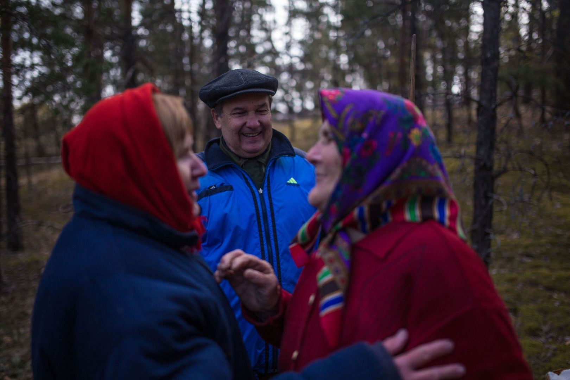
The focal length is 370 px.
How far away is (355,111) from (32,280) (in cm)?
842

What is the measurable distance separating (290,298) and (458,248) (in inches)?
33.2

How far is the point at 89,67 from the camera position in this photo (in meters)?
7.10

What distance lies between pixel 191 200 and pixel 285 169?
1.28m

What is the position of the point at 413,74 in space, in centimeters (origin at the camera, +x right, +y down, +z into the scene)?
(71, -64, 208)

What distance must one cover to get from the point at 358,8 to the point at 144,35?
6.39 meters

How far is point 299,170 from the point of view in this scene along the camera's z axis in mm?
2715

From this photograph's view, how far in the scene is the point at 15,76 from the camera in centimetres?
686

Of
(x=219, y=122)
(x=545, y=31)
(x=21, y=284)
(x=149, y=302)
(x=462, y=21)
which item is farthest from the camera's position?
(x=462, y=21)

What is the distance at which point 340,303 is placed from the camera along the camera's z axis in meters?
1.25

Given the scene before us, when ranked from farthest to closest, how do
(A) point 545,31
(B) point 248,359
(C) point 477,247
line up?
1. (A) point 545,31
2. (C) point 477,247
3. (B) point 248,359

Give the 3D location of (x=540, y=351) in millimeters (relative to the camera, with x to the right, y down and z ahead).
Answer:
(2820, 1782, 4137)

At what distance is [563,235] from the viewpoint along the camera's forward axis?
7.73m

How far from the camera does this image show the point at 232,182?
2.52 meters

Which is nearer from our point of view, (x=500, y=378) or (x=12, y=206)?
(x=500, y=378)

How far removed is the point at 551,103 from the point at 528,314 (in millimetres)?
10329

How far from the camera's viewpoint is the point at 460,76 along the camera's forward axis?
4543 mm

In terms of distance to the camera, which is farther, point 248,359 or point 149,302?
point 248,359

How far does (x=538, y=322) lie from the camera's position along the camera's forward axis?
4793 millimetres

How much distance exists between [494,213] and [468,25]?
5.14 m

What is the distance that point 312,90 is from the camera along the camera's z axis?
2759 centimetres

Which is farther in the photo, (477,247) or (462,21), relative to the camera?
(462,21)

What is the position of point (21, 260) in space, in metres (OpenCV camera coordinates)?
(-6.11, 1.64, 8.70)
